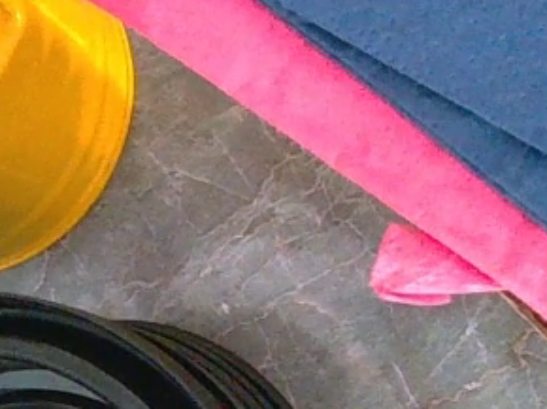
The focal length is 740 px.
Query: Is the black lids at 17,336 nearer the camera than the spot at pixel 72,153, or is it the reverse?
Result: The black lids at 17,336
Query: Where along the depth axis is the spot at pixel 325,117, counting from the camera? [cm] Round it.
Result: Approx. 10 cm
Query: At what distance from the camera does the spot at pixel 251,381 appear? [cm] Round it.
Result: Approx. 15 cm
